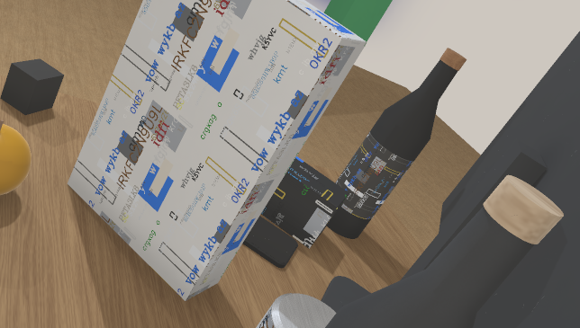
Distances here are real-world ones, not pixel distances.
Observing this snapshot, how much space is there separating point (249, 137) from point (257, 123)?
1.5 centimetres

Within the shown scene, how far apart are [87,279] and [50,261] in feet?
0.117

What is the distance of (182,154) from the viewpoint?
0.501 meters

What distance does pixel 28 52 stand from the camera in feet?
8.085

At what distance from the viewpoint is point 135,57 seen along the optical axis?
511 mm

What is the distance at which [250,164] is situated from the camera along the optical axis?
1.534 ft

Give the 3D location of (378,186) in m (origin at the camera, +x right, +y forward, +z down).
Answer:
(0.126, 0.776, 0.032)

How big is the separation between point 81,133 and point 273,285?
12.13 inches

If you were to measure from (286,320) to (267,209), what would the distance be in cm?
34.2

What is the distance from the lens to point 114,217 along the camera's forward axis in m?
0.553

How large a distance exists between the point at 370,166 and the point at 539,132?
0.245 m

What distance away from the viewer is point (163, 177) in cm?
51.5

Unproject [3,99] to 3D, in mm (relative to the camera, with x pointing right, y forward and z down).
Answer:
(-349, 650, -79)

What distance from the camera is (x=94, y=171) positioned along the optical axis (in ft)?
1.830

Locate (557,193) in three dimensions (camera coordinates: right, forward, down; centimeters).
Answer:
(19.9, 41.2, 2.2)

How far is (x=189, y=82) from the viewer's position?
0.486 m

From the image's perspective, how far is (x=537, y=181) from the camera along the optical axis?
0.475 meters
